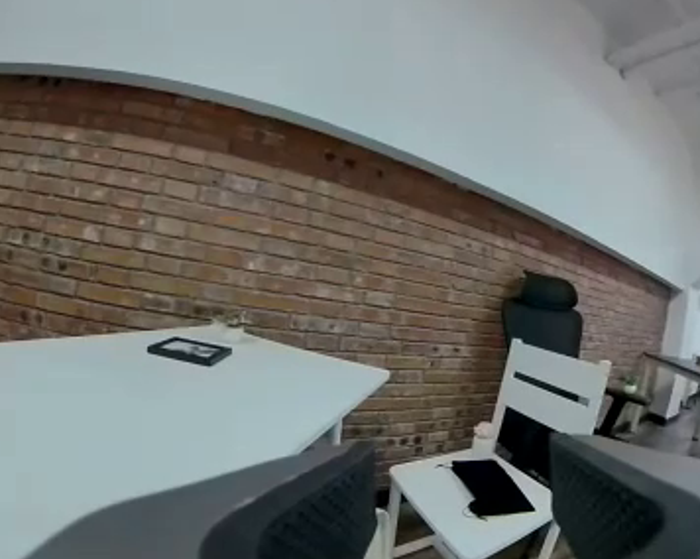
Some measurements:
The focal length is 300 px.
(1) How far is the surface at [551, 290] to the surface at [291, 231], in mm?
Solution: 1094
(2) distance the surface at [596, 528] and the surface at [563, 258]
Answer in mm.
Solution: 1649
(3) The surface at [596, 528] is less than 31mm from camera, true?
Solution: no
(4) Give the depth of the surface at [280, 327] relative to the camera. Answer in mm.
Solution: 1018
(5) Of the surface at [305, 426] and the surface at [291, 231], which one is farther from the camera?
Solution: surface at [291, 231]
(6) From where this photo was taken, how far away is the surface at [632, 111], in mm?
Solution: 1239
